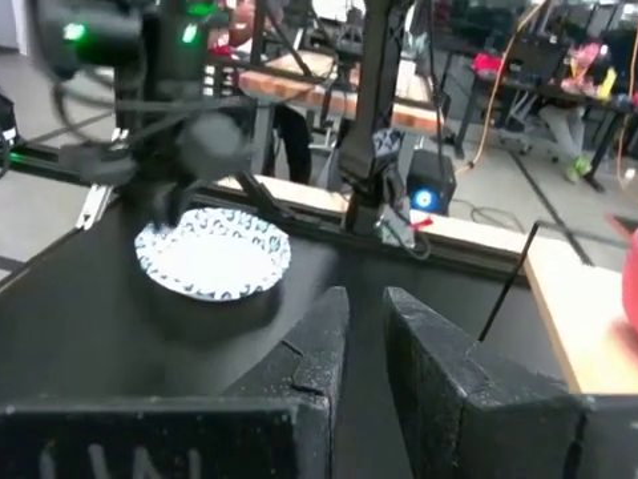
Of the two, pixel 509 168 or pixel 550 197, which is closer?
pixel 550 197

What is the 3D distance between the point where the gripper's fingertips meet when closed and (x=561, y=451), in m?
0.069

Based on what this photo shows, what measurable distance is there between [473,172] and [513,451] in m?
3.716

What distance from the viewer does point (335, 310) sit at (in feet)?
0.295

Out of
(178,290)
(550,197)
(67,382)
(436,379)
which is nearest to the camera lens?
(436,379)

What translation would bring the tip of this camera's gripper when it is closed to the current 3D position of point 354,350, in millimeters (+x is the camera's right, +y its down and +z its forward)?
(25, 102, 358)

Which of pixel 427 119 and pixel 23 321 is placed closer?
pixel 23 321

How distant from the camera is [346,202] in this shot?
74.5cm

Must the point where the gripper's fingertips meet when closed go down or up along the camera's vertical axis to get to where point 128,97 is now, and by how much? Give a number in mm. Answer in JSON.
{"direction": "up", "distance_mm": 137}

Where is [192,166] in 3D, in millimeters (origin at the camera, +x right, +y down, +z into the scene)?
(-110, -63, 380)

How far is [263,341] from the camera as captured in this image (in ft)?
1.504

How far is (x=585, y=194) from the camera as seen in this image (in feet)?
11.251

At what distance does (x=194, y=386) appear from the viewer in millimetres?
397

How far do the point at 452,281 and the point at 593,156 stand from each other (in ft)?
13.059

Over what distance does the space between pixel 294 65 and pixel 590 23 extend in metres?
3.080

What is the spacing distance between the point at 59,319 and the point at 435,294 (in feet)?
1.443

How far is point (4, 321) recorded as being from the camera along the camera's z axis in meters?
0.428

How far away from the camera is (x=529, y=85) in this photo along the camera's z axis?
3383 mm

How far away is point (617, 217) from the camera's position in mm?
3102

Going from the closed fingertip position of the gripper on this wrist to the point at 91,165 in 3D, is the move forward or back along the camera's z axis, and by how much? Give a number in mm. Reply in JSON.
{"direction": "forward", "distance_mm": 229}

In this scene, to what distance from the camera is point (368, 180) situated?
611mm

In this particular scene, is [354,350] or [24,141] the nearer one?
[354,350]

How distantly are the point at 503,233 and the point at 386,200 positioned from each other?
0.930 ft

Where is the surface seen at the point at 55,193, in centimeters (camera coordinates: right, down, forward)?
(-135.5, -23.6, 224.7)

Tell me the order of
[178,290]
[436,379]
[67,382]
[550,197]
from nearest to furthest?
[436,379]
[67,382]
[178,290]
[550,197]

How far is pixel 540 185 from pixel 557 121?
661mm

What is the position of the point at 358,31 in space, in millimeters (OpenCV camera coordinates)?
(154, -809, 1670)
